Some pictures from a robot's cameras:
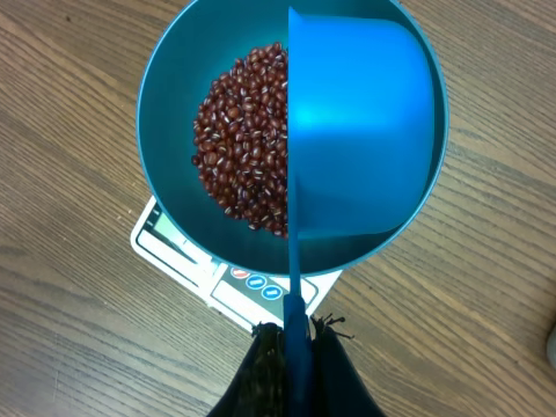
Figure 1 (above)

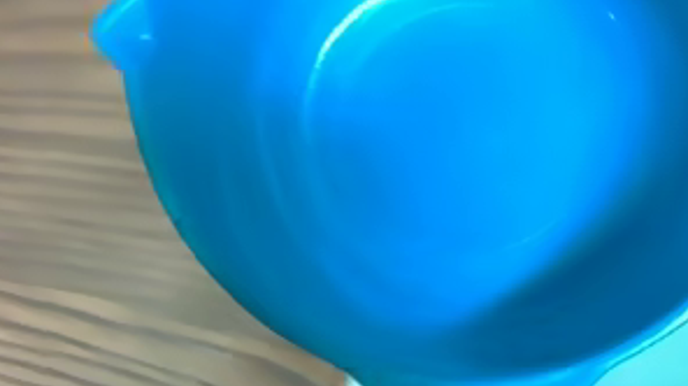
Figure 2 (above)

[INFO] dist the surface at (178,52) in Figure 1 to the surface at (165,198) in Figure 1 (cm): 8.4
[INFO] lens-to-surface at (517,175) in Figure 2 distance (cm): 12.9
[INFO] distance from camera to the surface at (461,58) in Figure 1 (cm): 28.0
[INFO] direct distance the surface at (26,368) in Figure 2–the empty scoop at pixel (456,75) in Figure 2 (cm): 22.1
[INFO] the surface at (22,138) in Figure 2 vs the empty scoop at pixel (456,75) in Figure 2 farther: surface at (22,138) in Figure 2
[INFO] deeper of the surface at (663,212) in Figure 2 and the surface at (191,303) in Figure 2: surface at (191,303) in Figure 2
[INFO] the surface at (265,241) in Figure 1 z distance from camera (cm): 24.3
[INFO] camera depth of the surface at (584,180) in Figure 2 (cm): 12.5
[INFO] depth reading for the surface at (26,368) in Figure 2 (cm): 29.2
